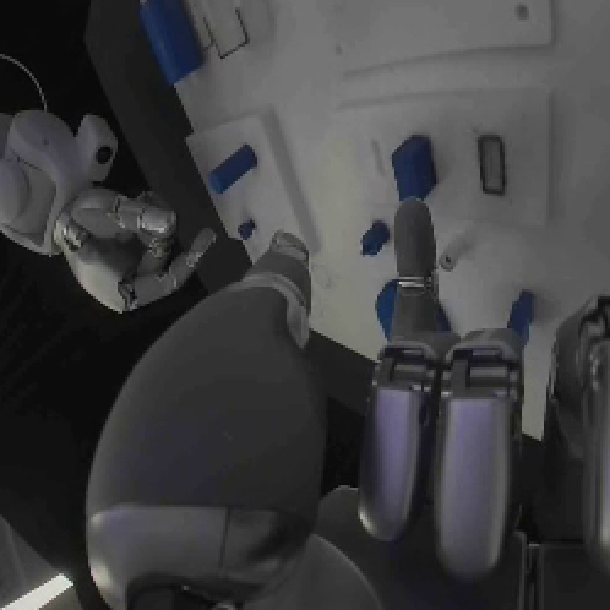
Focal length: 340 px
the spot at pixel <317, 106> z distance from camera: 18.9 centimeters
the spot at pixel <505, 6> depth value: 8.5 centimeters
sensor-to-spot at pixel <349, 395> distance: 42.1 centimeters
